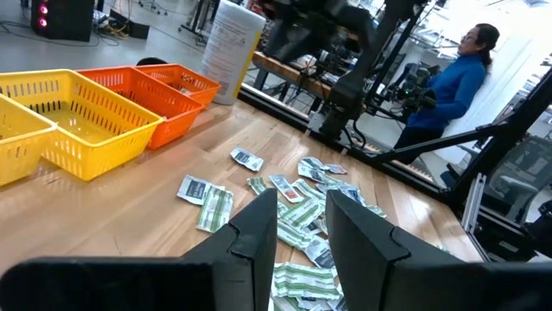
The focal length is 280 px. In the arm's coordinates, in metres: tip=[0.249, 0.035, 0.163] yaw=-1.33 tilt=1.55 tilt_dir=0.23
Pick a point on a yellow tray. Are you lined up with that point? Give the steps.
Yellow tray: pixel (97, 147)
Going straight down, the gripper lands: below the image
Offset right in the image ≈ -0.159 m
Offset up in the image ≈ 0.158 m
Image right, in the arm's axes = (cos(yaw), sin(yaw)) = (cos(-1.33), sin(-1.33)) = (0.238, -0.971)
Image up, in the arm's axes = (-sin(yaw), cos(yaw)) = (0.971, 0.238)
Move = offset right × image right + offset up × image up = -0.159 × (0.238, -0.971) + 0.158 × (0.971, 0.238) = (0.116, 0.192) m
Goal = tip + move = (0.249, 0.035) + (0.116, 0.192) = (0.365, 0.227) m
Distance to move = √(0.116² + 0.192²) = 0.224 m
Lined up (within 0.02 m)? 0.224 ≥ 0.02, so no
